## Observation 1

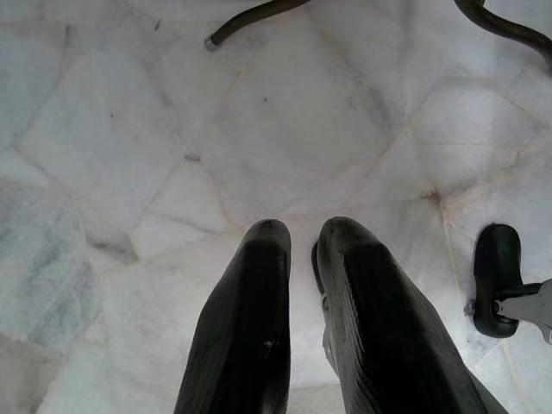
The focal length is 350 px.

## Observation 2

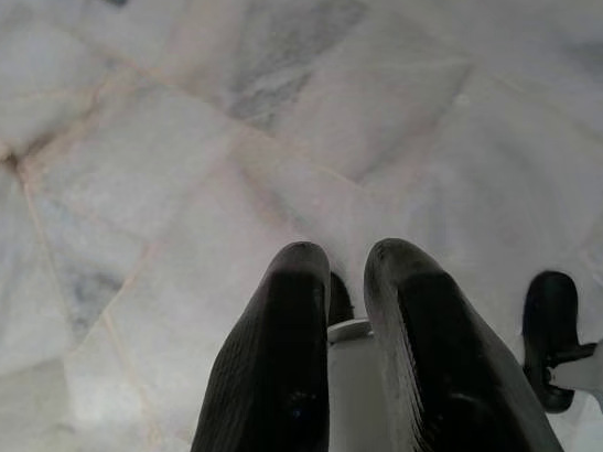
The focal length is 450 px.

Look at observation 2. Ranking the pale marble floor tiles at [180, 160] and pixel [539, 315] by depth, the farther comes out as the pale marble floor tiles at [180, 160].
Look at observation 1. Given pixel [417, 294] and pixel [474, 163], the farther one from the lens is pixel [474, 163].
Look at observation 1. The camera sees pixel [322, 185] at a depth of 66.2 cm.
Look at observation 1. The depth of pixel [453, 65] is 64.5 cm.
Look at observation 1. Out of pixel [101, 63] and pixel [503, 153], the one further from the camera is pixel [101, 63].
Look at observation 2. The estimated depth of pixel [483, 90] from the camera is 66.9 cm.
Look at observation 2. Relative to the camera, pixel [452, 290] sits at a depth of 7.2 cm.
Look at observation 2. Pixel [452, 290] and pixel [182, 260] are 65.1 cm apart.
